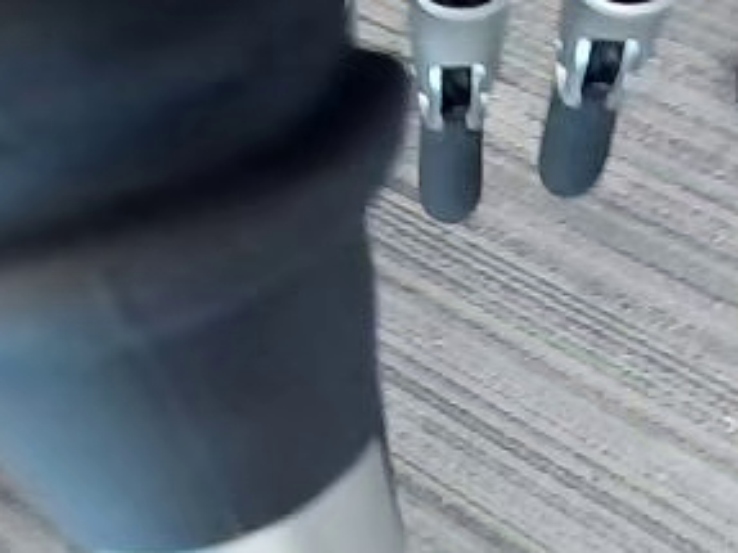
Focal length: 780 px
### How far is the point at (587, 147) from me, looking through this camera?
approximately 7.5 inches

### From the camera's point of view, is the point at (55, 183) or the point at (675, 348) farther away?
the point at (675, 348)

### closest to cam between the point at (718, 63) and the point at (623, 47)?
the point at (623, 47)

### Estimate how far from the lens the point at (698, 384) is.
approximately 21.7 inches

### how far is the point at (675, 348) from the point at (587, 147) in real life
approximately 16.2 inches

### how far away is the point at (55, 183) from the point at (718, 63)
approximately 23.8 inches

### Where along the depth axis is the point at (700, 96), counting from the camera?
approximately 22.5 inches

